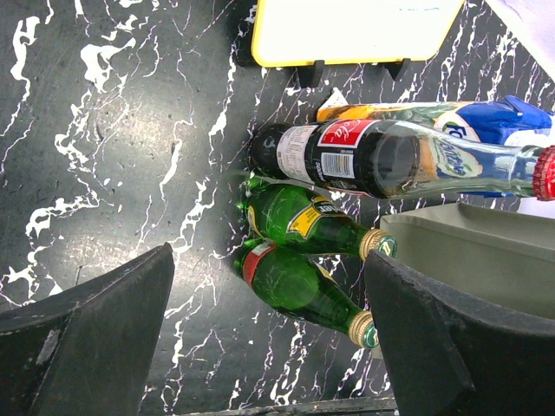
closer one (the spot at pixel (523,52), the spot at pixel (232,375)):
The spot at pixel (232,375)
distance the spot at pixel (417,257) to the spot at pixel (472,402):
45.9 centimeters
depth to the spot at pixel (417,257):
49.3 centimeters
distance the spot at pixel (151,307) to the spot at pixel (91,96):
25.1 centimeters
